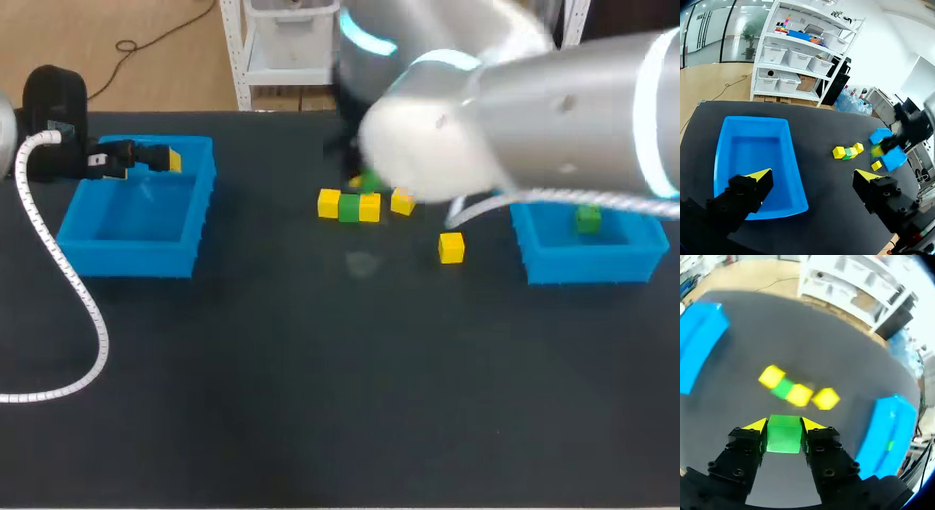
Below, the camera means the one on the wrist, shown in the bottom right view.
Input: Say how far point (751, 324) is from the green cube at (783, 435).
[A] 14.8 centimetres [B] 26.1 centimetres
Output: [B]
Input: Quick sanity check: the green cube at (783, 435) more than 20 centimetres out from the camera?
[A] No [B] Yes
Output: [A]
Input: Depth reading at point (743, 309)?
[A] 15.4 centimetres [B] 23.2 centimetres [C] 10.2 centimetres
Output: [B]
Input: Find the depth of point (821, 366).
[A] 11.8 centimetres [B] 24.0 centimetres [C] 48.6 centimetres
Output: [B]
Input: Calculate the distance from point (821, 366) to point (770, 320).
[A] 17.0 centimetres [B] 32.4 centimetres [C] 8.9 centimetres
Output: [A]
